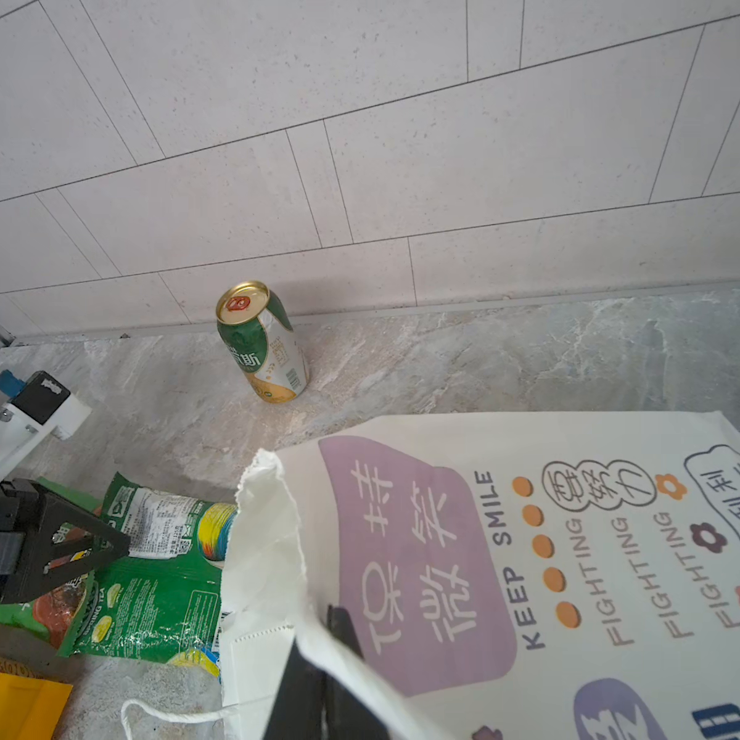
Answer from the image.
Q: the green-gold can how wide
I need it in m. Roughly is fine. Digits only.
A: 0.06
Q: Which one's nearer, the paper bag or the green-gold can?
A: paper bag
Q: In the real world, how long is the green-gold can, in m? Roughly is fine. Digits only.
A: 0.12
